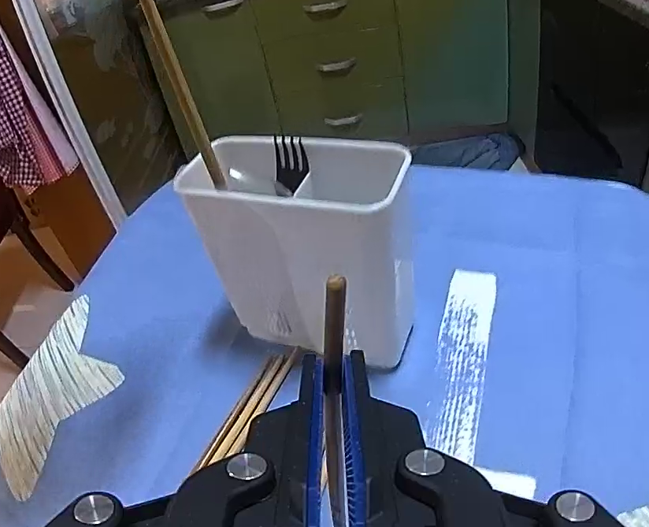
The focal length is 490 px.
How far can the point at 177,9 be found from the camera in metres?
1.42

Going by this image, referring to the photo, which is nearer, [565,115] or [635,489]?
[635,489]

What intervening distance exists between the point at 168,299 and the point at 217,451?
0.594ft

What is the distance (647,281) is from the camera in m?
0.36

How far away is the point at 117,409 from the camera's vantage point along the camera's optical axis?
14.59 inches

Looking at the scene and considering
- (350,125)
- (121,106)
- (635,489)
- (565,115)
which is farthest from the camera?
(350,125)

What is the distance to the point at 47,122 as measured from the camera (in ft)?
3.50

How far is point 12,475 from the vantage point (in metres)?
0.33

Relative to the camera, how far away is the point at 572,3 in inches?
38.06

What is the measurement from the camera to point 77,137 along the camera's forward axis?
3.654 ft

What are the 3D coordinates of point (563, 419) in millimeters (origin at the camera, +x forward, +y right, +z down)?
(297, 166, 109)

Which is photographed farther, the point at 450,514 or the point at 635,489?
the point at 635,489

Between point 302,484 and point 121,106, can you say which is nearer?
point 302,484

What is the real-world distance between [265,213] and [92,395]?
250mm

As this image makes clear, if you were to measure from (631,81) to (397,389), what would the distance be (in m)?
0.89

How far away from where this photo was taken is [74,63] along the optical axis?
3.643 feet

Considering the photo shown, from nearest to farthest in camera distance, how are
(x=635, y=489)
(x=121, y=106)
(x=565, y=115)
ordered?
(x=635, y=489)
(x=565, y=115)
(x=121, y=106)

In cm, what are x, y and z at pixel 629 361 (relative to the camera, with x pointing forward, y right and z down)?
(31.4, 23.3, 7.6)

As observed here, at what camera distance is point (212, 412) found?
356 mm

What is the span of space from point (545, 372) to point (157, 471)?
0.970 ft

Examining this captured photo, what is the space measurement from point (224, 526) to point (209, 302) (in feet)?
1.27

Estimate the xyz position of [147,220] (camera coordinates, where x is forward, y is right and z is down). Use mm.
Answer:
(568, -217, -52)

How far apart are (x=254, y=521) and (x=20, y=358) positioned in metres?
1.58
